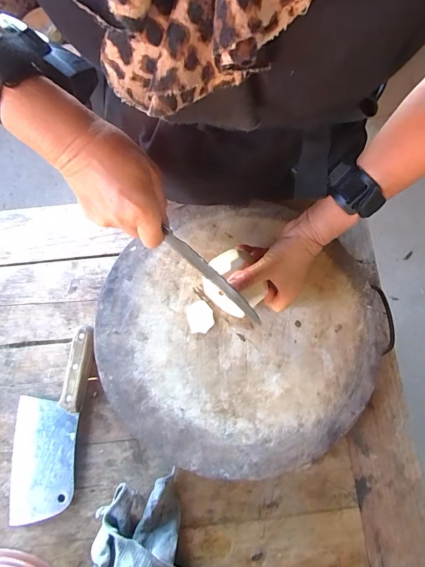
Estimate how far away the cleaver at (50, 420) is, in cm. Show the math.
Opposite edges: (78, 329), (52, 517)
Actual span ≈ 23.1 cm
Span in pixels = √((78 - 52)² + (517 - 329)²) = 190 px
Focal length ≈ 330 px
Depth = focal length × actual span / span in pixels = 330 × 23.1 / 190 = 40.1 cm
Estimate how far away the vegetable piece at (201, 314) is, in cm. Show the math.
Opposite edges: (200, 299), (200, 333)
Actual span ≈ 4.2 cm
Span in pixels = 333 - 299 = 34 px
Depth = focal length × actual span / span in pixels = 330 × 4.2 / 34 = 40.8 cm
